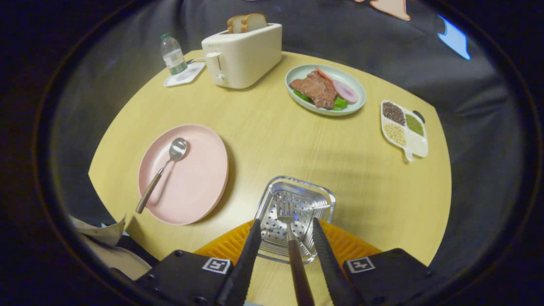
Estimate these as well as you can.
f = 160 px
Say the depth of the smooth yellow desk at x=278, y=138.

303 mm

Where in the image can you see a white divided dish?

x=404, y=129

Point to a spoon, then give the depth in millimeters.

x=164, y=168, 256 mm

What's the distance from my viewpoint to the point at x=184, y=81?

409 mm

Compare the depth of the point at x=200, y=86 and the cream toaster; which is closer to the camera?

the cream toaster

